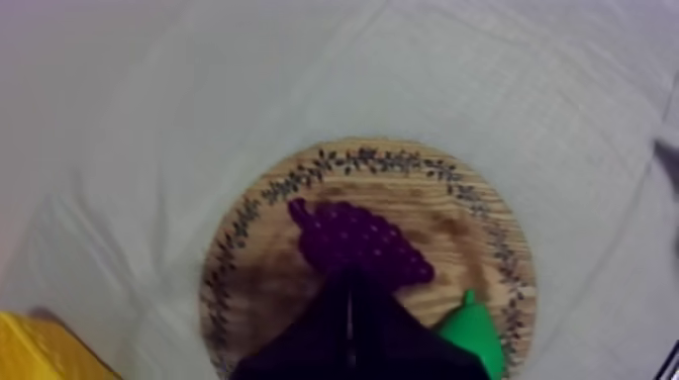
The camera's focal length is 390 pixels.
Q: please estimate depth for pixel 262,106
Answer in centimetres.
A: 39.8 cm
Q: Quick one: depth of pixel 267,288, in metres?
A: 0.365 m
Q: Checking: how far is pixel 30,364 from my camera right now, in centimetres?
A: 36.7 cm
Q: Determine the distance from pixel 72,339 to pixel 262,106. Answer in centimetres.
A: 35.8 cm
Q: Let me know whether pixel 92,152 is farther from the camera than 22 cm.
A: yes
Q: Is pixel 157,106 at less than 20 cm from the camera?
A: no
